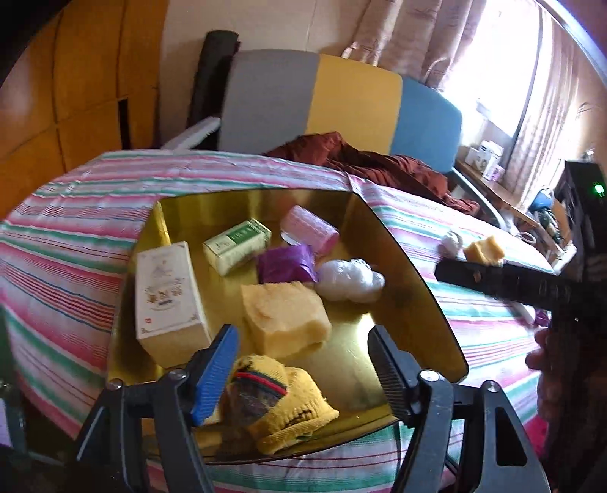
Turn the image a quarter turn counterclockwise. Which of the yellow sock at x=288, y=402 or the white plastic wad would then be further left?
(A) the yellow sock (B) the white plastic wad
B
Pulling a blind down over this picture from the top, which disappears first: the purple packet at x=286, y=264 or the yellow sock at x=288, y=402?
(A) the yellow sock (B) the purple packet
B
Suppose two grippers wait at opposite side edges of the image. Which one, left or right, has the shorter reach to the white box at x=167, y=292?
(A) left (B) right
A
